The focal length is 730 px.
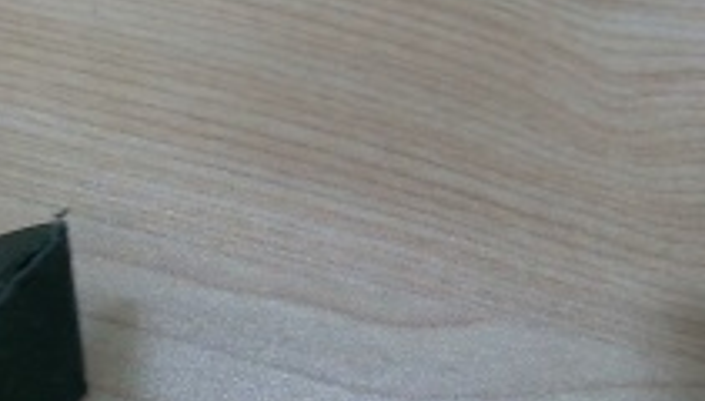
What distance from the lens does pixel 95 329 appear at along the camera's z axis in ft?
0.33

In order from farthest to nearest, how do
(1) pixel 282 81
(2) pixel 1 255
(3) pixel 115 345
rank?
(1) pixel 282 81 > (3) pixel 115 345 > (2) pixel 1 255

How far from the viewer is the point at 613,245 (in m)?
0.11

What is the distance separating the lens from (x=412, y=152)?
4.52 inches

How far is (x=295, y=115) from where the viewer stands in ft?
0.39

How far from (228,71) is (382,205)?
36 millimetres

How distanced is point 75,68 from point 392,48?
0.05m

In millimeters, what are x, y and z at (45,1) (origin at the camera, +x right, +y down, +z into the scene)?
(-55, -35, 129)

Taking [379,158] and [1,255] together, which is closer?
[1,255]

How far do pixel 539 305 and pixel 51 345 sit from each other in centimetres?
6.4

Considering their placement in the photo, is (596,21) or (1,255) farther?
(596,21)

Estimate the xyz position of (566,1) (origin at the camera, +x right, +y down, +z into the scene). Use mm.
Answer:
(38, -35, 129)

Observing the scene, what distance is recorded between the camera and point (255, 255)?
107 millimetres

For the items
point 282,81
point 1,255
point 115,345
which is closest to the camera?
point 1,255

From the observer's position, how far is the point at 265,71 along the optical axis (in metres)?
0.12

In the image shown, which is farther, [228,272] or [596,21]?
[596,21]

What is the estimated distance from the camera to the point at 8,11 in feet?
0.42

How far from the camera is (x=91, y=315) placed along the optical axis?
0.10 metres

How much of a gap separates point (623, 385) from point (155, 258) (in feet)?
0.22

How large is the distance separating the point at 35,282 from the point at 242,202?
0.130 ft

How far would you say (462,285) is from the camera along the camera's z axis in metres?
0.10

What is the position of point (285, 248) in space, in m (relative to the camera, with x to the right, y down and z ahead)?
(-0.010, 0.007, 0.107)
